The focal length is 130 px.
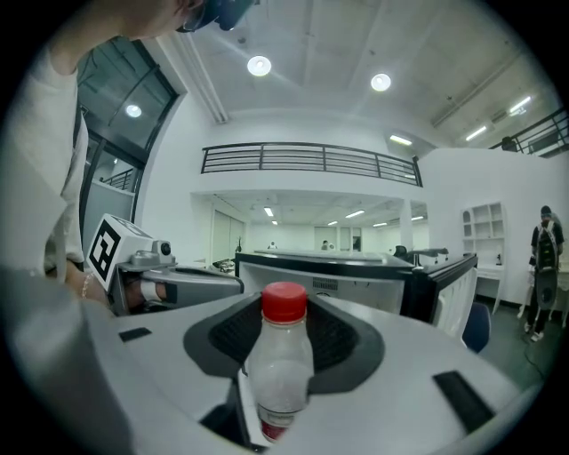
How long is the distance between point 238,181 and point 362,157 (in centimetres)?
320.1

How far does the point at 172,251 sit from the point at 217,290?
3202mm

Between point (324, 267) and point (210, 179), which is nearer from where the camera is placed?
point (324, 267)

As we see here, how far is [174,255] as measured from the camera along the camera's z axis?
2354 mm

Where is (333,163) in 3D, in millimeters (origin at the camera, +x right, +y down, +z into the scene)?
(1195, -1629, 3022)

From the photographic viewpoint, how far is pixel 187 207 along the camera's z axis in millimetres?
2731

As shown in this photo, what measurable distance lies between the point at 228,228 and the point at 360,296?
5.721 meters

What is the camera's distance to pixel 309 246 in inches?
247.41

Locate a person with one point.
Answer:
(535,238)

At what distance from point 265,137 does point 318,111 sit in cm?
175.7

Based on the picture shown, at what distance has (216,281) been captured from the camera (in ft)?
0.401

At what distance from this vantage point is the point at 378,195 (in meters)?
2.787

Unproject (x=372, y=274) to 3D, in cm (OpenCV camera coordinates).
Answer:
(14.0, 7.3, 19.0)

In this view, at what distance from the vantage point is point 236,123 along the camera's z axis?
3213mm

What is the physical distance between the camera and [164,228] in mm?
2065

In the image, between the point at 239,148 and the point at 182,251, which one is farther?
the point at 239,148

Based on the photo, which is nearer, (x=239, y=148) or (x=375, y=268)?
(x=375, y=268)

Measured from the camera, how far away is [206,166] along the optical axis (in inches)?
117.69
